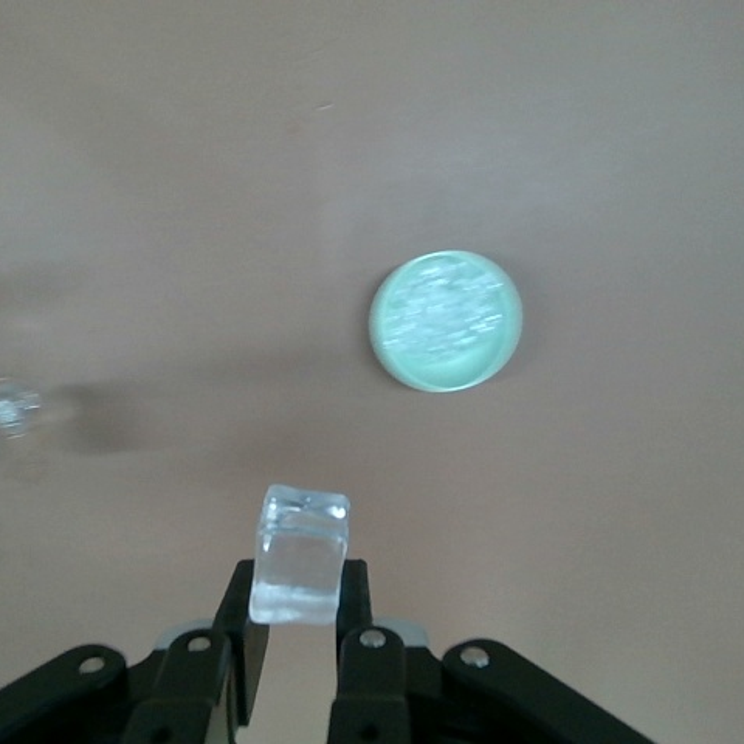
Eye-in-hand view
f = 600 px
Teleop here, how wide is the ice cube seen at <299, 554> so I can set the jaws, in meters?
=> 0.021m.
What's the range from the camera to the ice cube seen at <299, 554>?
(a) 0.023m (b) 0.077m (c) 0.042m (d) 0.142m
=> (d) 0.142m
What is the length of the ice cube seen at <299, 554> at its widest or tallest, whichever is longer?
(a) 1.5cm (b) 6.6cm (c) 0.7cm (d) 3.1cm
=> (d) 3.1cm
